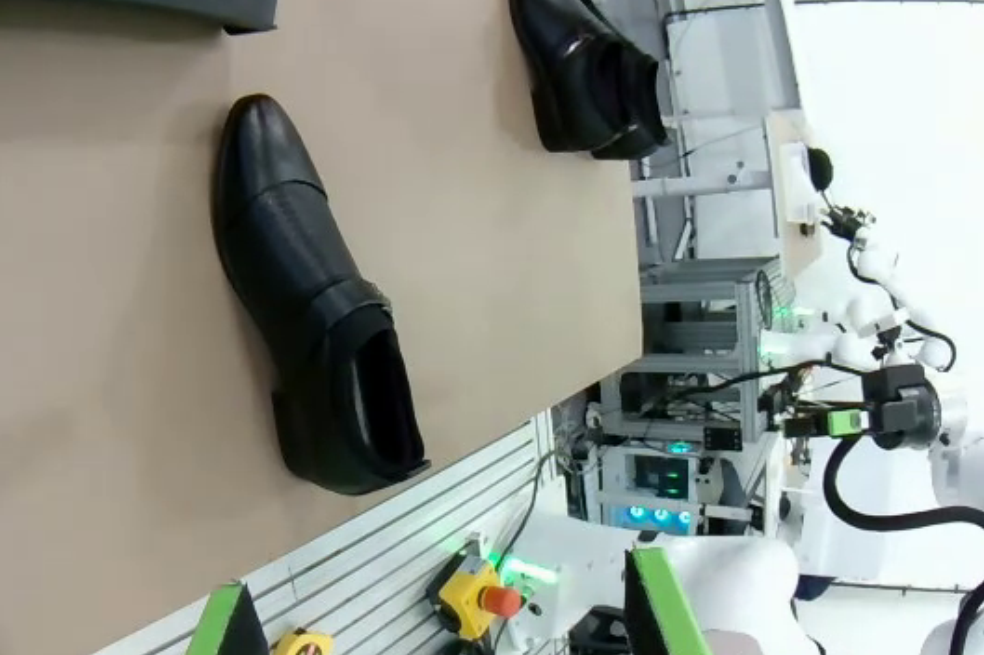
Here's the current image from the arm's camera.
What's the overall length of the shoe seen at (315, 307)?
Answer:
267 mm
